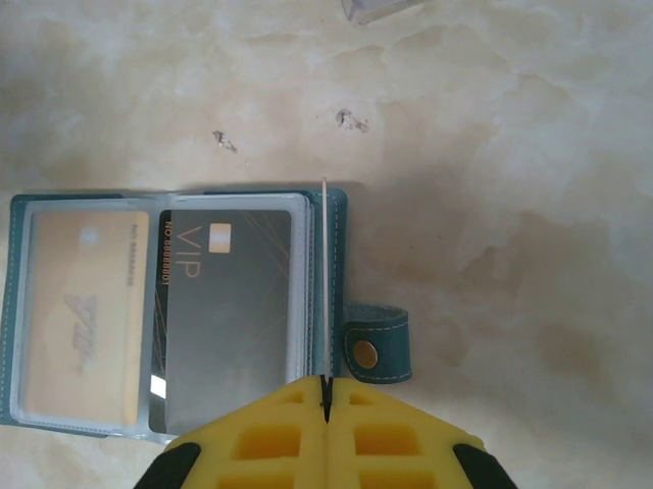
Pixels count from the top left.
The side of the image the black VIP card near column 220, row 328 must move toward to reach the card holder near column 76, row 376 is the left.
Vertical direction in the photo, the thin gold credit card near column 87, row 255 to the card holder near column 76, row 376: down.
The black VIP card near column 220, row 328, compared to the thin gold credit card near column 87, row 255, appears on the right side in the image.
